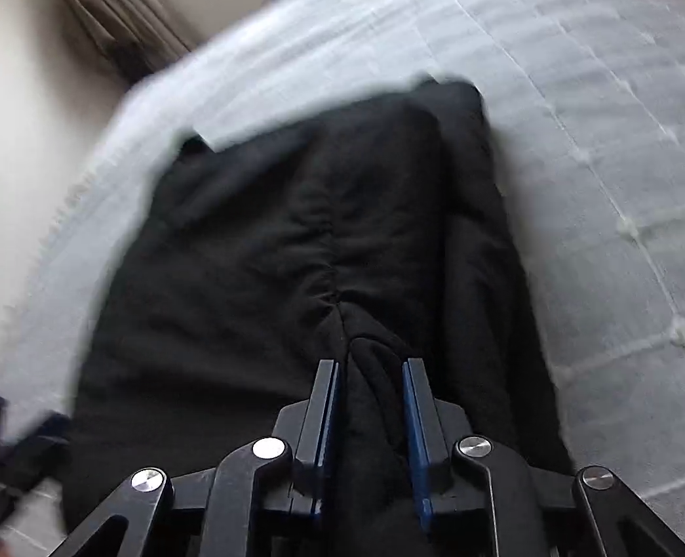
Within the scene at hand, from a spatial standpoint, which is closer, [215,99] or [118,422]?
[118,422]

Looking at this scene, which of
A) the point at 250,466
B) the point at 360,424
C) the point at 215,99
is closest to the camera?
the point at 250,466

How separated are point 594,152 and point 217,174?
0.256 meters

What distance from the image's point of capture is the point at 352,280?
0.147 meters

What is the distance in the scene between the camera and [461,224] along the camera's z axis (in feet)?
0.525

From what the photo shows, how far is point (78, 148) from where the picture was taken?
1924mm

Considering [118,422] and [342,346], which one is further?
[118,422]

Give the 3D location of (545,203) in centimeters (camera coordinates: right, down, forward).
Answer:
(12.8, -4.7, 23.1)

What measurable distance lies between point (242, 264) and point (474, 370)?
117mm

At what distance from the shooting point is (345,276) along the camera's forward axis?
15.1cm

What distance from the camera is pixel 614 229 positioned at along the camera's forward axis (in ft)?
0.639

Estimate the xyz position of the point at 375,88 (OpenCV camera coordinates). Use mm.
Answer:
(35, -219, 432)

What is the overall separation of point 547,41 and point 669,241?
0.905 ft

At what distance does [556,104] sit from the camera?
273mm

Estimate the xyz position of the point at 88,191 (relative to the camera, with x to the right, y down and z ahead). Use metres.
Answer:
(-0.723, -0.236, 0.965)

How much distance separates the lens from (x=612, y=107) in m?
0.240

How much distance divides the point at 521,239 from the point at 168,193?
237 millimetres

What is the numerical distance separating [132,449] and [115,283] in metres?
0.111

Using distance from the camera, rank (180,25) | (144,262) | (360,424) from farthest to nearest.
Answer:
(180,25)
(144,262)
(360,424)

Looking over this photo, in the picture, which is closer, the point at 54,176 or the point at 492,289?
the point at 492,289

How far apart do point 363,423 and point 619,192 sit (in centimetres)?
21.4

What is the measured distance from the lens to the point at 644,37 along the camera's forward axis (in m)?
0.259

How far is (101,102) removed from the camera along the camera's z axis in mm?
2086
